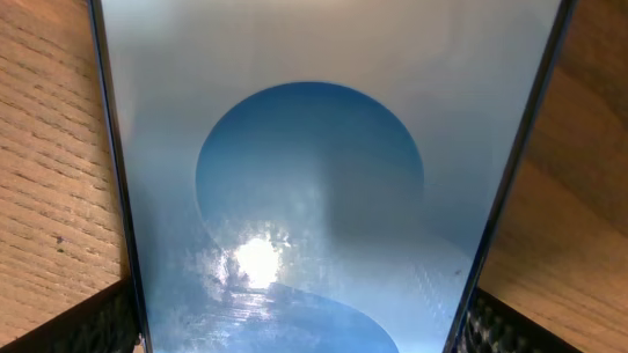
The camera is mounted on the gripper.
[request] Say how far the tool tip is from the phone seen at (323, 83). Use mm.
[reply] Around 57 millimeters to the phone seen at (323, 83).
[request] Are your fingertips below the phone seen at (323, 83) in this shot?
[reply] Yes.
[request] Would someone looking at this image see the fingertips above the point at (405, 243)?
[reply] No.
